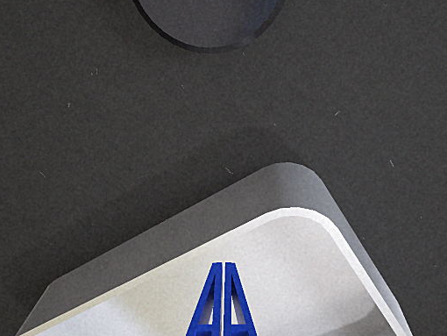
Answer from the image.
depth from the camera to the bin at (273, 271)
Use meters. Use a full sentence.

The range from the camera to the bin at (273, 271) is 0.30 meters.

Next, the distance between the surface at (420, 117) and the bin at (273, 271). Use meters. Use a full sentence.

The surface at (420, 117) and the bin at (273, 271) are 0.16 meters apart.

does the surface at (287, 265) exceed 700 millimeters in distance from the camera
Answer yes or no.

no

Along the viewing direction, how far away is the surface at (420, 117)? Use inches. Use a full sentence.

The surface at (420, 117) sits 9 inches from the camera.

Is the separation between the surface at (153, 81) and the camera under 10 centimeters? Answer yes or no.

no

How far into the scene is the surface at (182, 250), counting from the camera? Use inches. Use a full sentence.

Measured from the camera, the surface at (182, 250) is 9 inches away.

